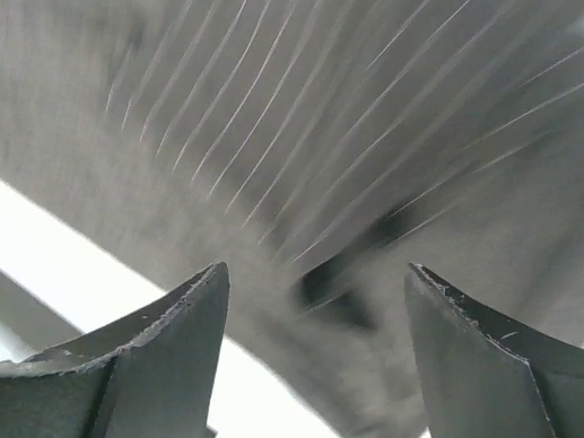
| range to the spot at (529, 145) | 19 cm |
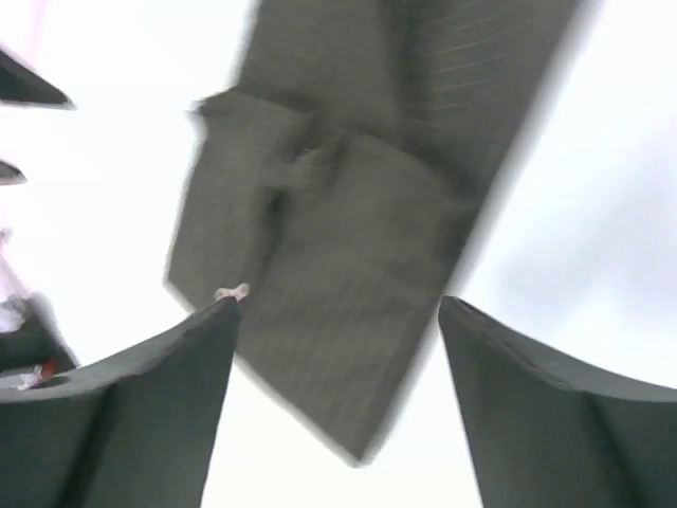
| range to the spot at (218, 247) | 39 cm |
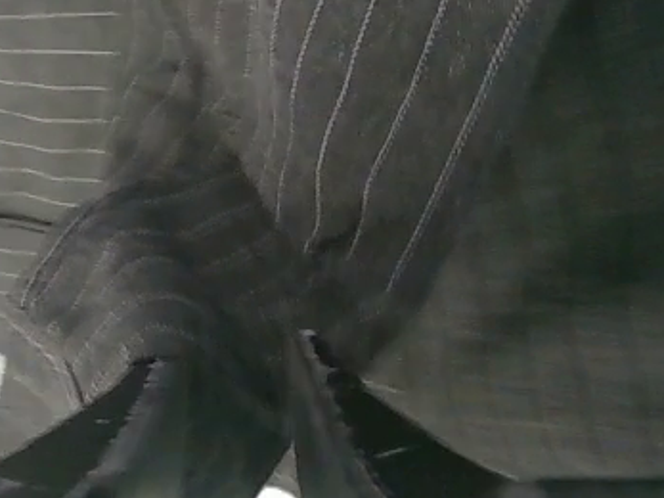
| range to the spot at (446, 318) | 19 cm |
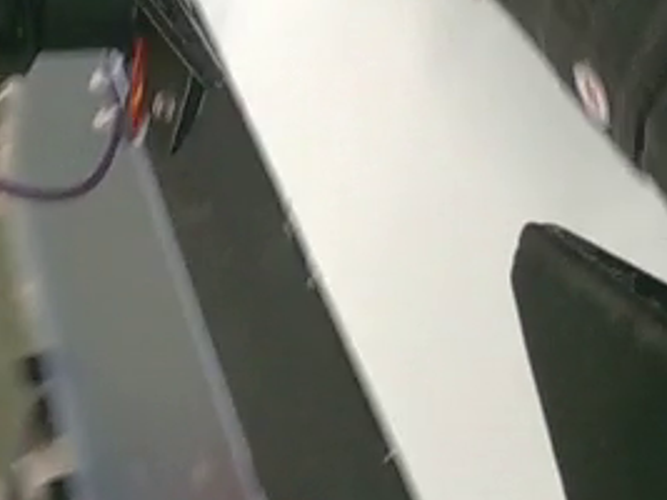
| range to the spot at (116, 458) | 70 cm |
